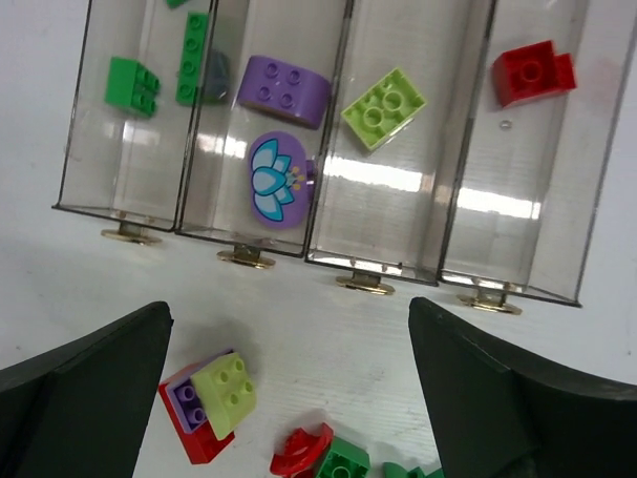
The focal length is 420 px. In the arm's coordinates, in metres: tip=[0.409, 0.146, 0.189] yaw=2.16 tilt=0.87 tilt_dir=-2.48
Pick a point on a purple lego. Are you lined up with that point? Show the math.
Purple lego: pixel (278, 88)
Spot straight below the gripper: (316, 280)
Gap right in the picture ≈ -0.021 m
Gap up in the picture ≈ 0.130 m
Picture right, in the arm's axes = (cos(yaw), sin(yaw)) = (cos(2.16), sin(2.16)) = (-0.556, 0.831)
Picture up, in the arm's axes = (-sin(yaw), cos(yaw)) = (-0.831, -0.556)
Move = gap right × picture right + gap up × picture up = -0.021 × (-0.556, 0.831) + 0.130 × (-0.831, -0.556) = (-0.096, -0.090) m
New position = tip + move = (0.409, 0.146) + (-0.096, -0.090) = (0.313, 0.056) m
Length of the move = √((-0.096)² + (-0.090)²) = 0.132 m
Lined up (within 0.02 m)? 0.132 ≥ 0.02, so no
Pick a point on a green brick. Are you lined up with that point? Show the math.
Green brick: pixel (131, 89)
Spot straight below the gripper: (316, 280)
Gap right in the picture ≈ -0.118 m
Gap up in the picture ≈ 0.131 m
Picture right, in the arm's axes = (cos(yaw), sin(yaw)) = (cos(2.16), sin(2.16)) = (-0.556, 0.831)
Picture up, in the arm's axes = (-sin(yaw), cos(yaw)) = (-0.831, -0.556)
Move = gap right × picture right + gap up × picture up = -0.118 × (-0.556, 0.831) + 0.131 × (-0.831, -0.556) = (-0.043, -0.171) m
New position = tip + move = (0.409, 0.146) + (-0.043, -0.171) = (0.366, -0.025) m
Length of the move = √((-0.043)² + (-0.171)²) = 0.176 m
Lined up (within 0.02 m)? 0.176 ≥ 0.02, so no
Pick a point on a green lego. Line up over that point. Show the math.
Green lego: pixel (393, 102)
Spot straight below the gripper: (316, 280)
Gap right in the picture ≈ 0.055 m
Gap up in the picture ≈ 0.120 m
Picture right, in the arm's axes = (cos(yaw), sin(yaw)) = (cos(2.16), sin(2.16)) = (-0.556, 0.831)
Picture up, in the arm's axes = (-sin(yaw), cos(yaw)) = (-0.831, -0.556)
Move = gap right × picture right + gap up × picture up = 0.055 × (-0.556, 0.831) + 0.120 × (-0.831, -0.556) = (-0.130, -0.021) m
New position = tip + move = (0.409, 0.146) + (-0.130, -0.021) = (0.279, 0.125) m
Length of the move = √((-0.130)² + (-0.021)²) = 0.132 m
Already lined up (within 0.02 m)? 0.132 ≥ 0.02, so no
